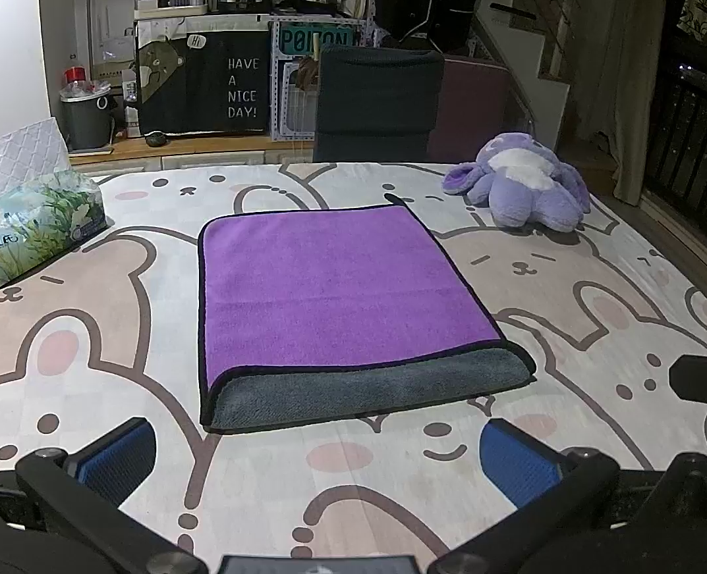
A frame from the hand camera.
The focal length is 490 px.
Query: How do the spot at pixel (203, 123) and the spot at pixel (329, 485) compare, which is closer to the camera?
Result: the spot at pixel (329, 485)
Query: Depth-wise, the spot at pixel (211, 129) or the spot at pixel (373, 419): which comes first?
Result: the spot at pixel (373, 419)
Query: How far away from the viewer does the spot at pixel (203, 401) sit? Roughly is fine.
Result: 0.4 m
